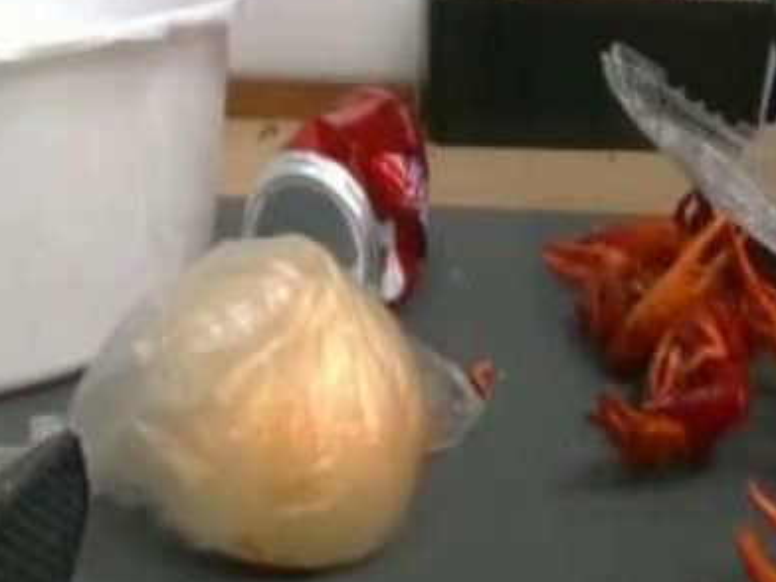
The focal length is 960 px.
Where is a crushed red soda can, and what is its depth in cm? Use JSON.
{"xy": [343, 185], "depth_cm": 32.8}
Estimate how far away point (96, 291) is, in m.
0.32
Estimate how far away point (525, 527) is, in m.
0.26
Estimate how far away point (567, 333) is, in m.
0.37
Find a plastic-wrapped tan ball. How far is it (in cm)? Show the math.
Location: (252, 408)
Endpoints: (124, 322), (417, 484)
Apparent span = √((417 - 124)² + (484 - 322)²) = 335 px
Real span ≈ 7.9 cm
Depth = focal length · real span / apparent span = 960 · 7.9 / 335 = 22.6 cm
